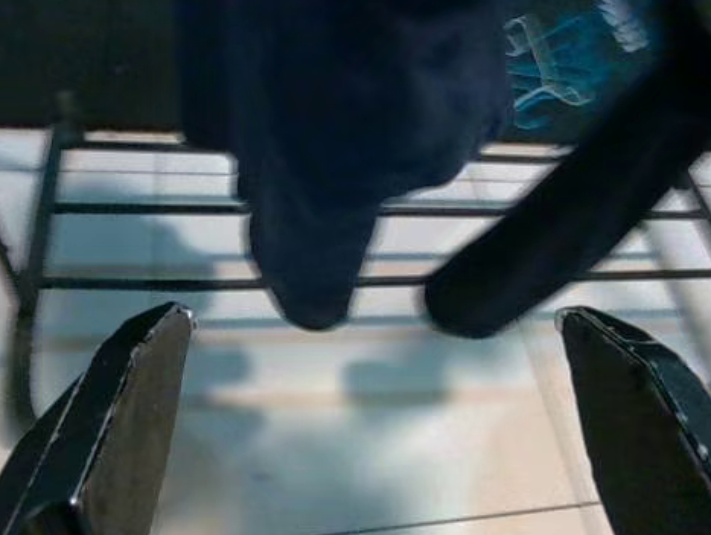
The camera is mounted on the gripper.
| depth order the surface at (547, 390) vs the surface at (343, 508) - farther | The surface at (547, 390) |
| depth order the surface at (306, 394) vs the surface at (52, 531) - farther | The surface at (306, 394) |
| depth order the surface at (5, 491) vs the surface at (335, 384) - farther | The surface at (335, 384) |
